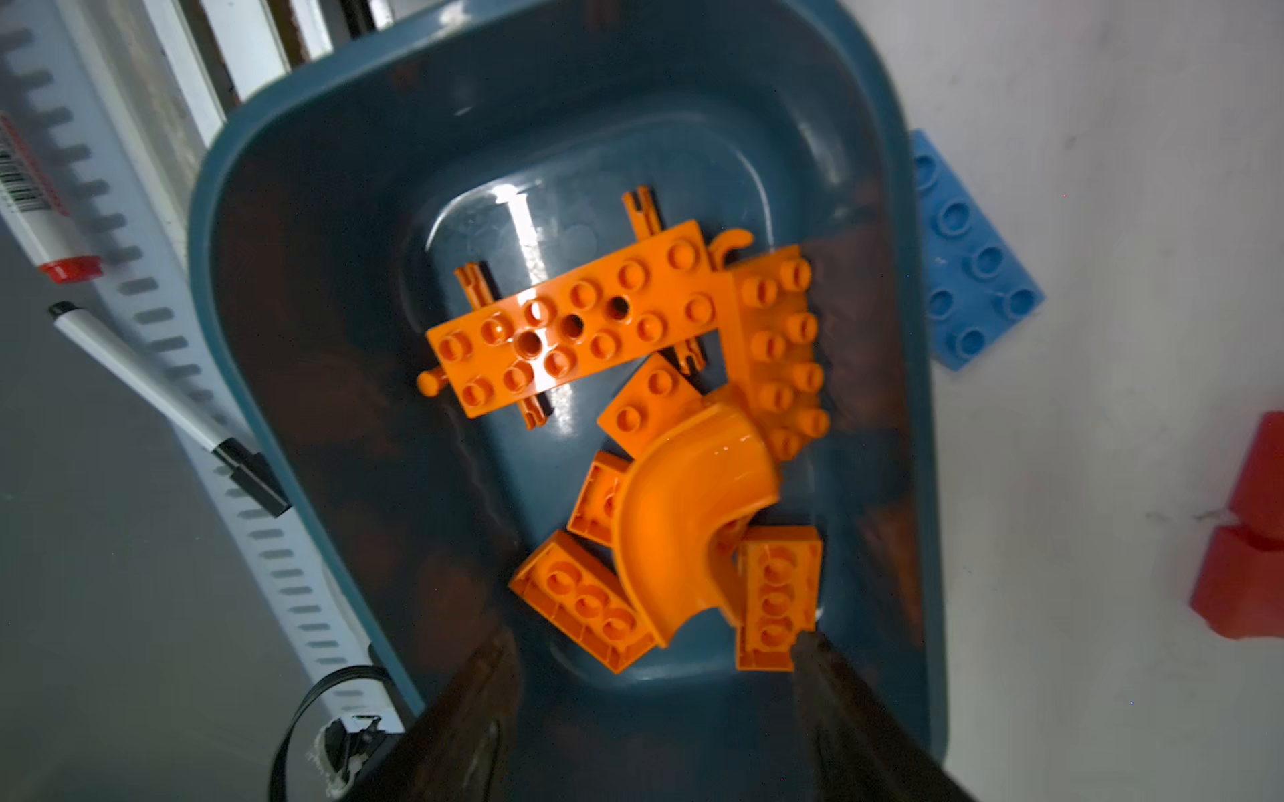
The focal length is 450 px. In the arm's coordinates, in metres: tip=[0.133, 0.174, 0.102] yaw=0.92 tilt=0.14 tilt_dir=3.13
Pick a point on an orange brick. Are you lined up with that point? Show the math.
Orange brick: pixel (564, 583)
Going straight down, the gripper lands at: (657, 504)
Error right in the image ≈ -0.041 m
Error up in the image ≈ -0.057 m
Image right, in the arm's axes = (cos(yaw), sin(yaw)) = (cos(0.92), sin(0.92)) = (0.606, 0.796)
Image up, in the arm's axes = (-sin(yaw), cos(yaw)) = (-0.796, 0.606)
Move = error right * image right + error up * image up = -0.041 * (0.606, 0.796) + (-0.057) * (-0.796, 0.606) = (0.021, -0.067) m
New position = tip + move = (0.133, 0.174) + (0.021, -0.067) = (0.154, 0.107) m
Length of the move = sqrt(0.021^2 + (-0.067)^2) = 0.070 m
Lined up (within 0.02 m)? 0.070 >= 0.02, so no
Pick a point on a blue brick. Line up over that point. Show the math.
Blue brick: pixel (983, 293)
Going straight down, the gripper lands at: (657, 504)
Error right in the image ≈ 0.098 m
Error up in the image ≈ 0.061 m
Image right, in the arm's axes = (cos(yaw), sin(yaw)) = (cos(0.92), sin(0.92)) = (0.606, 0.796)
Image up, in the arm's axes = (-sin(yaw), cos(yaw)) = (-0.796, 0.606)
Move = error right * image right + error up * image up = 0.098 * (0.606, 0.796) + 0.061 * (-0.796, 0.606) = (0.011, 0.115) m
New position = tip + move = (0.133, 0.174) + (0.011, 0.115) = (0.144, 0.289) m
Length of the move = sqrt(0.011^2 + 0.115^2) = 0.116 m
Lined up already (within 0.02 m)? 0.116 >= 0.02, so no
